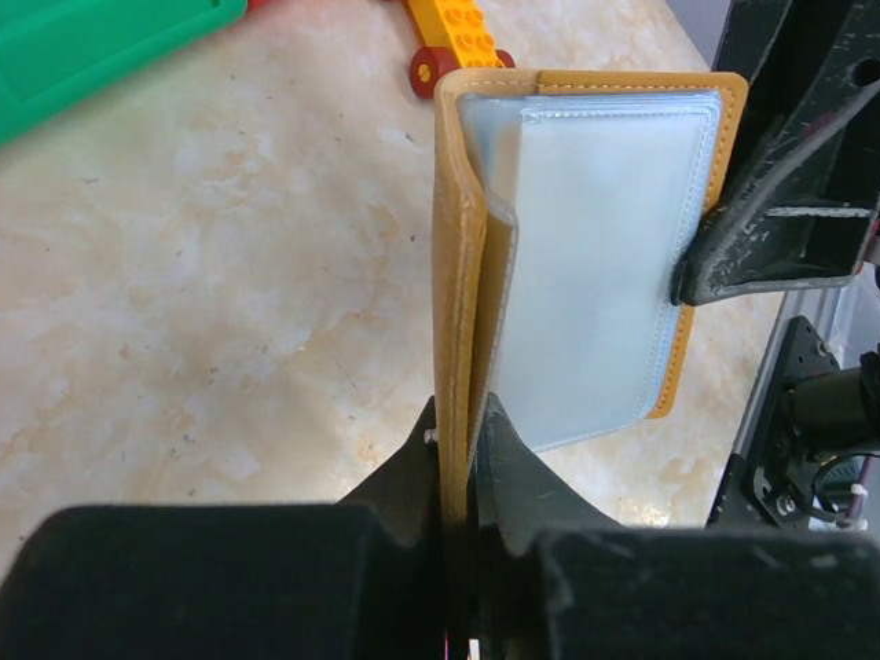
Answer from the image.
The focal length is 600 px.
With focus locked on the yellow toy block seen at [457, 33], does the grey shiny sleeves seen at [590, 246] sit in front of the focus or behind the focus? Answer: in front of the focus
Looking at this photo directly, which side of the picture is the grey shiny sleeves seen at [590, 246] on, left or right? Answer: right
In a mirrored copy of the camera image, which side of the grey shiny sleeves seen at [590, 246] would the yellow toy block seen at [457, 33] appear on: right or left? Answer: right
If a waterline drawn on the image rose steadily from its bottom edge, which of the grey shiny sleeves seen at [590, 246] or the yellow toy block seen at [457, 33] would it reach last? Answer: the yellow toy block
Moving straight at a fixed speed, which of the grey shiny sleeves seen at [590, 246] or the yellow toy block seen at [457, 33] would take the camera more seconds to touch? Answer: the yellow toy block
